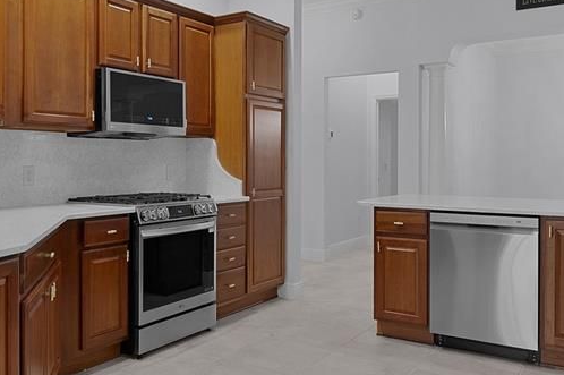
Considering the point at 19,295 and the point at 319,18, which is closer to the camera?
the point at 19,295

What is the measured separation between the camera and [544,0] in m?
5.42

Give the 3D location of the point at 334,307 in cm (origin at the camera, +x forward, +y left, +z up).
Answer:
(478, -43, -100)

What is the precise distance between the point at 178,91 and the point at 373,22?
3.30 meters

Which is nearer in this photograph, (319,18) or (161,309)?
(161,309)

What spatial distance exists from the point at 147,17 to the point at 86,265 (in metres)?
1.82

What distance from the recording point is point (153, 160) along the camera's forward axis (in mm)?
4449

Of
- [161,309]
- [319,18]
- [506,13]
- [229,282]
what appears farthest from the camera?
[319,18]

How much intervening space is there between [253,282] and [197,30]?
2068 millimetres

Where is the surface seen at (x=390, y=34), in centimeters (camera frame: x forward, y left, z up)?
(643, -121, 174)

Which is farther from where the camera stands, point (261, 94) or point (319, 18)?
point (319, 18)

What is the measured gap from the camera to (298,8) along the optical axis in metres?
5.01

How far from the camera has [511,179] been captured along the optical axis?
30.0ft

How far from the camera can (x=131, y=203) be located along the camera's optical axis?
3.52m

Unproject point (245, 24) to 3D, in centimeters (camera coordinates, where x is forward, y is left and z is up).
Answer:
(441, 30, 129)

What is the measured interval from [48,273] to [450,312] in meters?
2.47

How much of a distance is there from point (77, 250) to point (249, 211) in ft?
5.57

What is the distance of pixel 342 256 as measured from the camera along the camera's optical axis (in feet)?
24.5

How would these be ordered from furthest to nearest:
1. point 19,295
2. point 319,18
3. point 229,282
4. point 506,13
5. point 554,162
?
point 554,162
point 319,18
point 506,13
point 229,282
point 19,295

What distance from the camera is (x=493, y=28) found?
572cm

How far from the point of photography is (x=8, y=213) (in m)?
2.99

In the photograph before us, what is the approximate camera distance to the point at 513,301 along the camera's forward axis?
3511 mm

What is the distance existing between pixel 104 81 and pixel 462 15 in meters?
3.99
